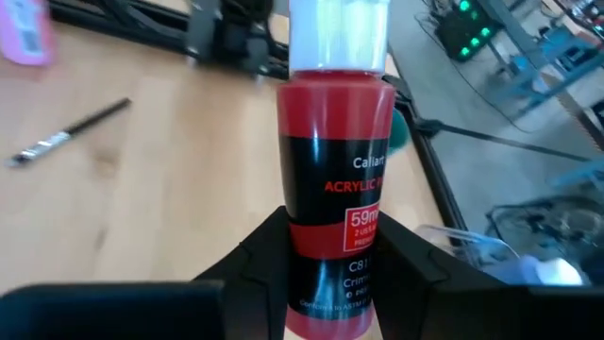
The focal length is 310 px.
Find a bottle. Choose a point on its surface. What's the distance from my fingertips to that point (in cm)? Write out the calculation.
Where the fingertips would meet: at (330, 219), depth ≈ 10.9 cm
Bottle: at (334, 97), depth ≈ 7.2 cm
Ahead = object depth − fingertip depth = 7.2 − 10.9 = -3.7 cm
Right of the fingertips ≈ -0.3 cm
Down from the fingertips ≈ -3.5 cm
Straight-line distance = √(ahead² + right² + down²) = √((-3.7)² + (-0.3)² + (-3.5)²) = 5.1 cm
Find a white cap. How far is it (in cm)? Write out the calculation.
Location: (338, 27)
Edges: (290, 34), (386, 36)
Size in pixels = √((386 − 290)² + (36 − 34)²) = 96 px
Physical size ≈ 2.4 cm
Distance = focal length × physical size ÷ size in pixels = 310 × 2.4 ÷ 96 = 7.8 cm
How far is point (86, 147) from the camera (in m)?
0.328
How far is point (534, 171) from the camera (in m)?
2.618
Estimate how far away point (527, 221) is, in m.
1.652
